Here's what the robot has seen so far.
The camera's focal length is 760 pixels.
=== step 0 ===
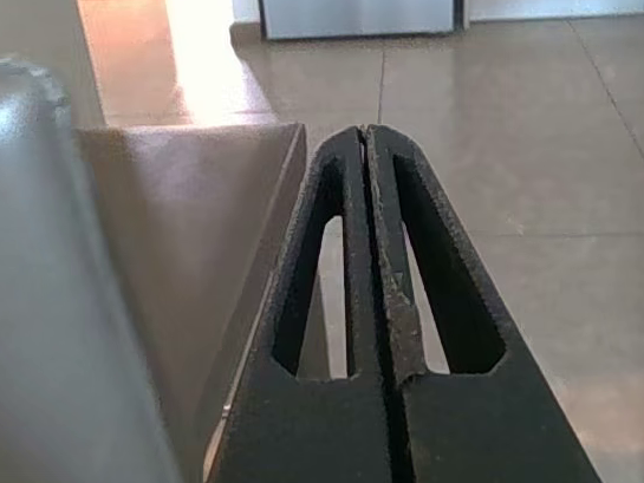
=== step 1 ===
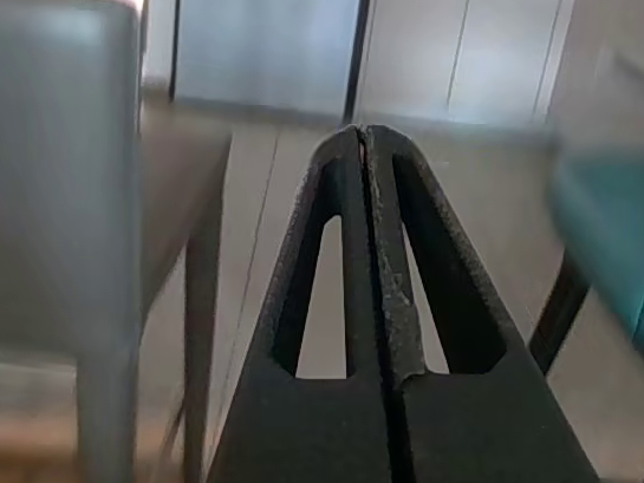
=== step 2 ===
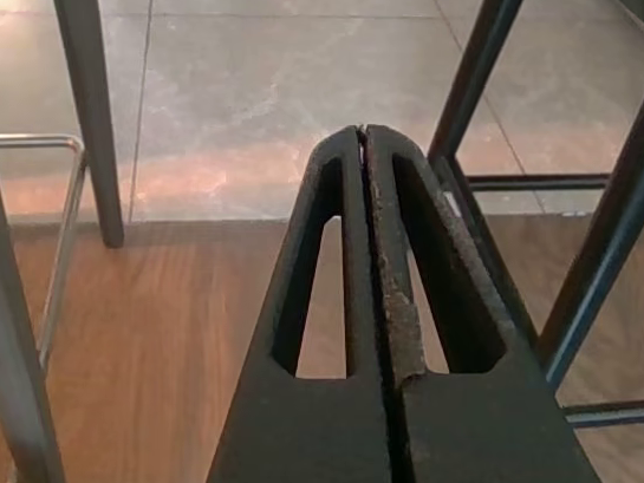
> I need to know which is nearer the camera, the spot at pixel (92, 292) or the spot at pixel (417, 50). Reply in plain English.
Comparing the spot at pixel (92, 292) with the spot at pixel (417, 50), the nearer to the camera is the spot at pixel (92, 292).
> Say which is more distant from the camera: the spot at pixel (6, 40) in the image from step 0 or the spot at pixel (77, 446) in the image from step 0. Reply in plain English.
As for the spot at pixel (6, 40) in the image from step 0 and the spot at pixel (77, 446) in the image from step 0, the farther away is the spot at pixel (6, 40) in the image from step 0.
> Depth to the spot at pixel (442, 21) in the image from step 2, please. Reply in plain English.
Judging by eye, the spot at pixel (442, 21) in the image from step 2 is 1553 millimeters from the camera.
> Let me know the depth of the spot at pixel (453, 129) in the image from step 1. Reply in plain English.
The range from the camera to the spot at pixel (453, 129) in the image from step 1 is 2788 millimeters.
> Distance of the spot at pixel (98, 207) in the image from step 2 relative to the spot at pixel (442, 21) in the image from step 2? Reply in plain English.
The spot at pixel (98, 207) in the image from step 2 lies at a distance from the spot at pixel (442, 21) in the image from step 2 of about 895 millimeters.
